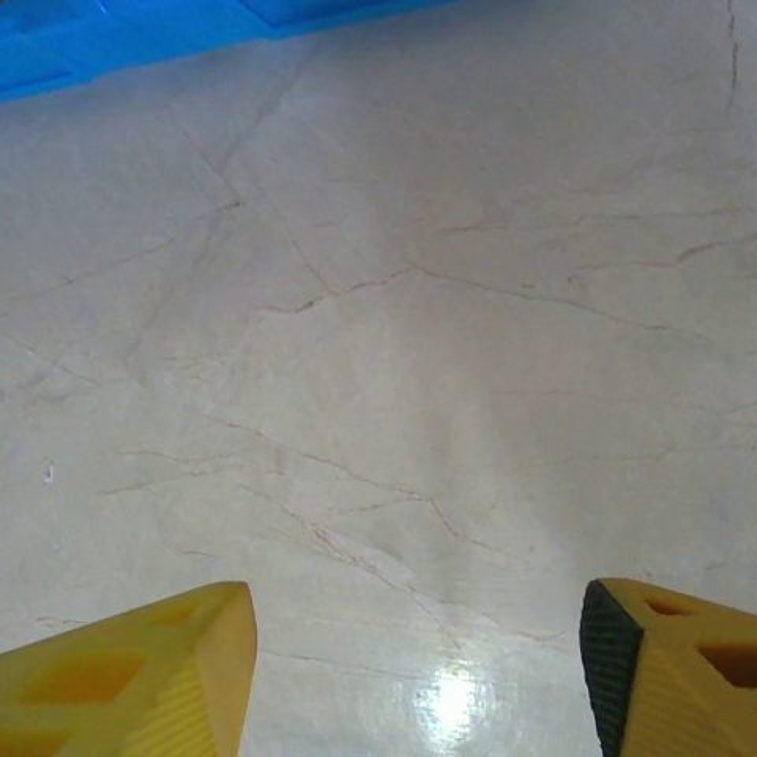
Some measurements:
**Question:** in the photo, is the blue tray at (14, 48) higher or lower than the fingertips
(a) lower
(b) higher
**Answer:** (b)

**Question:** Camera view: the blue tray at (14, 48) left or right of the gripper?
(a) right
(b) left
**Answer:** (b)

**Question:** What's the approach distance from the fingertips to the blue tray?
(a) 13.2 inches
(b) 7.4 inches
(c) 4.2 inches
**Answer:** (b)

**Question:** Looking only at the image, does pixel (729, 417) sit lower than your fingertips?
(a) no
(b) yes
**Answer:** (a)

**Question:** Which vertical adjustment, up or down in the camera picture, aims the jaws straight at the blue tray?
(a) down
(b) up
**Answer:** (b)

